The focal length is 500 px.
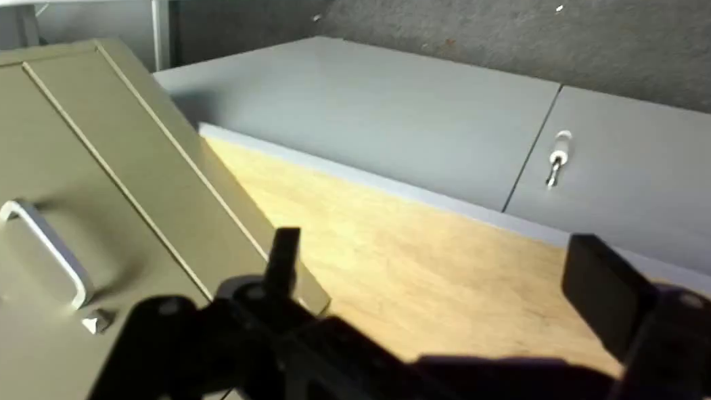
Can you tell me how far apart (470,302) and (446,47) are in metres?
0.978

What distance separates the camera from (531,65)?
1.250 metres

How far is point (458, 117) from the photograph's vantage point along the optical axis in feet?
2.584

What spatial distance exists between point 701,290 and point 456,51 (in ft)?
3.363

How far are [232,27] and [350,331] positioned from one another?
1.609 metres

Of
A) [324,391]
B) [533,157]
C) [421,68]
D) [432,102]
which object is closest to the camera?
[324,391]

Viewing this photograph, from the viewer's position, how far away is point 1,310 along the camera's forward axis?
1.092ft

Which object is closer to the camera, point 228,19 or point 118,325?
point 118,325

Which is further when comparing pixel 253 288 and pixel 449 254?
pixel 449 254

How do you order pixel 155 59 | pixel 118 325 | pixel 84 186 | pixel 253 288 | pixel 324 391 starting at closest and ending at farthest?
pixel 324 391
pixel 253 288
pixel 118 325
pixel 84 186
pixel 155 59

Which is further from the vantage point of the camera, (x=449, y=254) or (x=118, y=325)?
(x=449, y=254)

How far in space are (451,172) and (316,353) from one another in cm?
50.7

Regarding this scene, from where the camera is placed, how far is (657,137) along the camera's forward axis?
0.824 m

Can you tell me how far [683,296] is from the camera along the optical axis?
0.390 ft

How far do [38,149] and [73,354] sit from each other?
18.5cm

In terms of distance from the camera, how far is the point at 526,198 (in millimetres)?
546

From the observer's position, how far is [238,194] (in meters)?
0.547

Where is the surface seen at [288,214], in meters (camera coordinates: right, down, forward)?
(-0.074, 0.016, 0.544)

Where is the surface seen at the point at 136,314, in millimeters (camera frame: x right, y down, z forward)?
(-47, 25, 104)

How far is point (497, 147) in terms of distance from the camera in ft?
2.248

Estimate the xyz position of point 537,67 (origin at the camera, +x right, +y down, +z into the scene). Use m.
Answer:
(0.445, -0.326, 1.246)

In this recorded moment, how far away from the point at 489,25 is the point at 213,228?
100.6cm

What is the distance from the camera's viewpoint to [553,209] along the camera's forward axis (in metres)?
0.531
